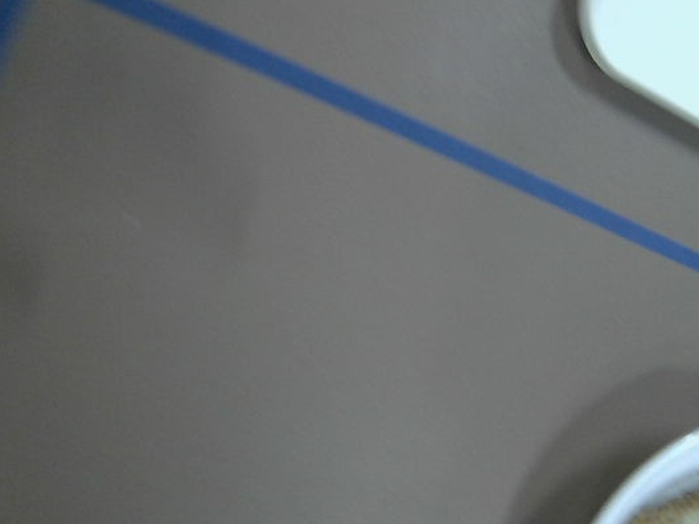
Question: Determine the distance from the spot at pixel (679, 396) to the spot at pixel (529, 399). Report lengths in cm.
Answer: 10.2 centimeters

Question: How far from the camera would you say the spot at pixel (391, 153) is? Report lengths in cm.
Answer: 26.5 centimeters

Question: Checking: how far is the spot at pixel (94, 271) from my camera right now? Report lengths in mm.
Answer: 230 millimeters

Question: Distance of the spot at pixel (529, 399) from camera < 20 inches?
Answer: Yep

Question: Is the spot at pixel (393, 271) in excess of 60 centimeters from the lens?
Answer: Nope

